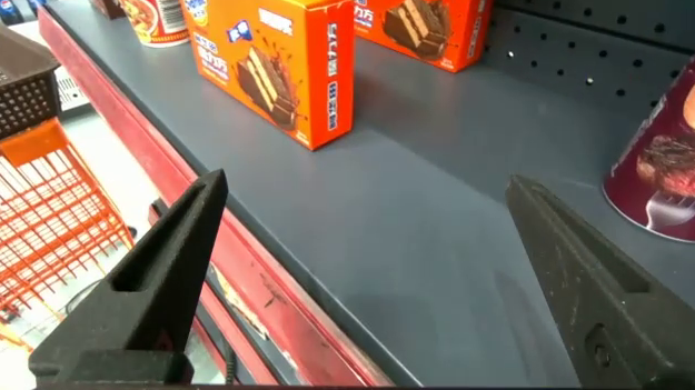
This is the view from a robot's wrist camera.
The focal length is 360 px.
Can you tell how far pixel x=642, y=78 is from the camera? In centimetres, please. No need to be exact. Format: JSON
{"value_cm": 30}

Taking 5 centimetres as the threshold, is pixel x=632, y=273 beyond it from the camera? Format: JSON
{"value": true}

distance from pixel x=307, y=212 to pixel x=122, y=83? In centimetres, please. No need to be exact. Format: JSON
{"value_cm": 27}

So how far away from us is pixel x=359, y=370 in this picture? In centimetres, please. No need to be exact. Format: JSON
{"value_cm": 17}

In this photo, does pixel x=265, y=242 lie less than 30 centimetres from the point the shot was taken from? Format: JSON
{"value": true}

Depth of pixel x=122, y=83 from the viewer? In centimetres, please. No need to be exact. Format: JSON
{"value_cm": 36}

